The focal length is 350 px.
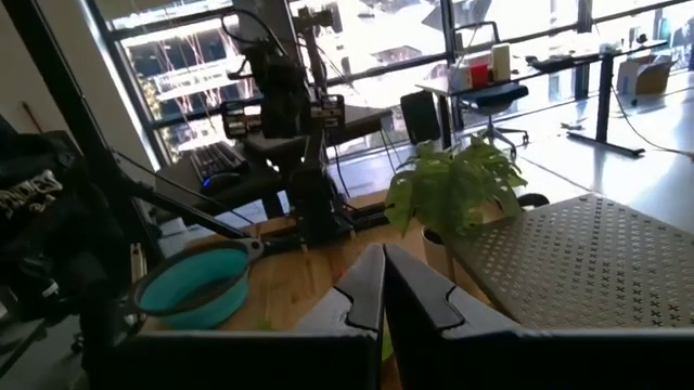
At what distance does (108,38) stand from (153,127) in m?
0.883

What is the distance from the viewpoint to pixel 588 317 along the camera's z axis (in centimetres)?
28.7

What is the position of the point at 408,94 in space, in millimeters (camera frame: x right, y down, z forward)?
(556, -1043, 3624)

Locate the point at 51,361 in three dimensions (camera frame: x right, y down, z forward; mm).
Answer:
(-1648, 902, 1884)

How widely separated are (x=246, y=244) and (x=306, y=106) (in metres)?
0.290

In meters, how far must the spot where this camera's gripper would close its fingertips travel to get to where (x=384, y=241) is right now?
0.616

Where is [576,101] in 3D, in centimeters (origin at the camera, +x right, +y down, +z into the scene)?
(250.1, -106.4, 391.9)

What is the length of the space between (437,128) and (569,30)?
6.238 ft

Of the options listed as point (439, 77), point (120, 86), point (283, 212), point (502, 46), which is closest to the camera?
point (283, 212)

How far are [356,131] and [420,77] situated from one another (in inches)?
117.36

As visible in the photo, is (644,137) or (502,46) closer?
(502,46)

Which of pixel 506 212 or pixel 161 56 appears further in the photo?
pixel 161 56

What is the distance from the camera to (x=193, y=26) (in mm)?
3366

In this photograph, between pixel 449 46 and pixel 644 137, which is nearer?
pixel 644 137

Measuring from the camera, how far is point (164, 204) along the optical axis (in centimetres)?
67.7

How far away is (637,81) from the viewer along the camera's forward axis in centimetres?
371.0

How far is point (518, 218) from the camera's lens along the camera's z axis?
44.0 centimetres

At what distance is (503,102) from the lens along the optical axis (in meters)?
3.069

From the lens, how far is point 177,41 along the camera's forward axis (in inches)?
133.46

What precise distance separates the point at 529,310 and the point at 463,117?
367.5 cm

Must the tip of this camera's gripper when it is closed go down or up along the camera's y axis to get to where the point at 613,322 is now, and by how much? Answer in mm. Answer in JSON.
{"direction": "down", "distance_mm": 83}

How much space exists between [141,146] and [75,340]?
194.7 centimetres

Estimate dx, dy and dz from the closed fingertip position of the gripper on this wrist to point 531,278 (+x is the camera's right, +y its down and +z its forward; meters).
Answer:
(0.163, 0.063, 0.232)

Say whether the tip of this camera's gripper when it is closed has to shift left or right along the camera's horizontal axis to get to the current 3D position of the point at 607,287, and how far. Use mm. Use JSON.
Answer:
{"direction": "right", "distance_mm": 216}

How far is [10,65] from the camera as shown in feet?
10.313

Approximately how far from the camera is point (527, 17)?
373.5cm

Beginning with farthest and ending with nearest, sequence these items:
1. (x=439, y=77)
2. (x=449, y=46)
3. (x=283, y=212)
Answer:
(x=449, y=46) → (x=439, y=77) → (x=283, y=212)
